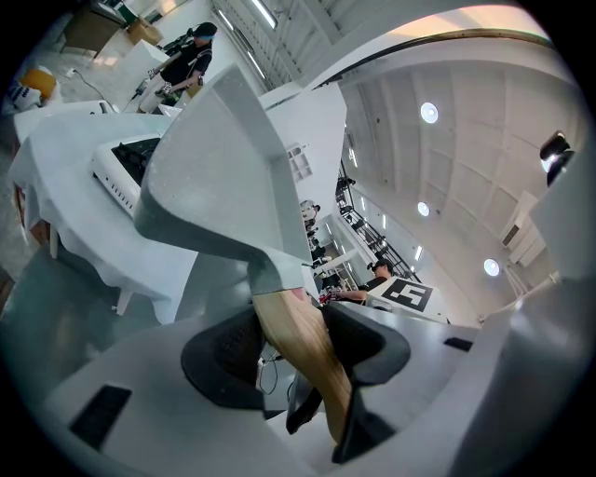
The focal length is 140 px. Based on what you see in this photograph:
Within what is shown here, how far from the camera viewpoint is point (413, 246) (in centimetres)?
533.6

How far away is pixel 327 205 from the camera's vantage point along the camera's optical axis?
5.154 meters

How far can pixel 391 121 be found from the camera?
4144 millimetres

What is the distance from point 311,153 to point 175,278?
4312mm

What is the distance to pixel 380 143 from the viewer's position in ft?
17.672

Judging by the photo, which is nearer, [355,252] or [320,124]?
[320,124]

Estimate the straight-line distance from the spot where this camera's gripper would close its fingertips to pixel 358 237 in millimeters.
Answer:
6239

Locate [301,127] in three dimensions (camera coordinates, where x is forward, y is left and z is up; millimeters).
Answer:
(3171, -111, 2896)

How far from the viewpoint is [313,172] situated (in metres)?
4.126

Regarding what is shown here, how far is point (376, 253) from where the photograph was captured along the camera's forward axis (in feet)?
17.906

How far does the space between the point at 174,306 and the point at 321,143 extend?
4.559 meters

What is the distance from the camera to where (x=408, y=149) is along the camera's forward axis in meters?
4.314

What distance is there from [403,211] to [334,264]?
3997 millimetres

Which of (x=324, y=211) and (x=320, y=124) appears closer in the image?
(x=320, y=124)

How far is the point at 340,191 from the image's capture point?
20.841ft

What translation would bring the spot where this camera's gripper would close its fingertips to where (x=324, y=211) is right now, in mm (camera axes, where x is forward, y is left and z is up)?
(5174, -1046, 1031)

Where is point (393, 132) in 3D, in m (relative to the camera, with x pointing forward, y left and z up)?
(4.441, -4.073, 4.391)

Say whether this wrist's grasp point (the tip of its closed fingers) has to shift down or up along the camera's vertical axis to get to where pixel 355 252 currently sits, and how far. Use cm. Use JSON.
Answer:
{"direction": "down", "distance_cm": 59.1}

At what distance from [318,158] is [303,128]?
1.019 metres

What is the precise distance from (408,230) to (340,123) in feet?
15.963

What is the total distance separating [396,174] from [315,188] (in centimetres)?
445.4

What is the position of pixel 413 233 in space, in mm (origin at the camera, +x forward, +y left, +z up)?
(4881, -4823, 126)

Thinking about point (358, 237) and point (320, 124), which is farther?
point (358, 237)

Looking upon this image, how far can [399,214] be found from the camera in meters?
5.463
